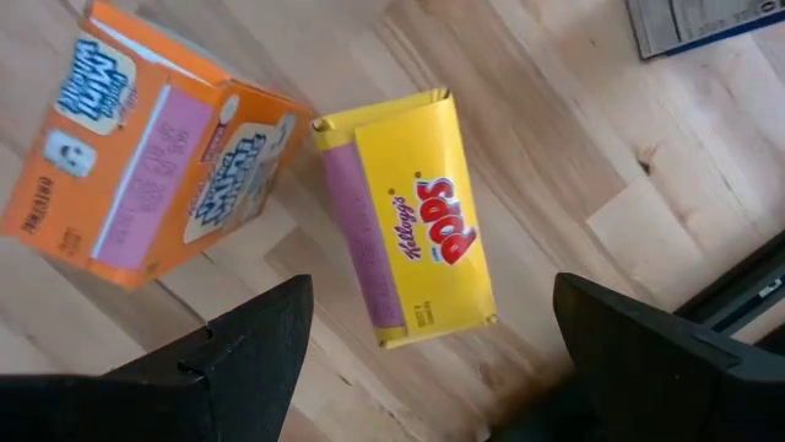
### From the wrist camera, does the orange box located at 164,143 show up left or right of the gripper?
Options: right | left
left

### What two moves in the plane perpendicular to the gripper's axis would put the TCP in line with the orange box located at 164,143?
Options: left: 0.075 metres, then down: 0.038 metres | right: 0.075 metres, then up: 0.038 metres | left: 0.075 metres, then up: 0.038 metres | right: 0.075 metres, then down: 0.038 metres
left: 0.075 metres, then up: 0.038 metres

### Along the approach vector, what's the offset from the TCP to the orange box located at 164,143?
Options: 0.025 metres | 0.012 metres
0.012 metres

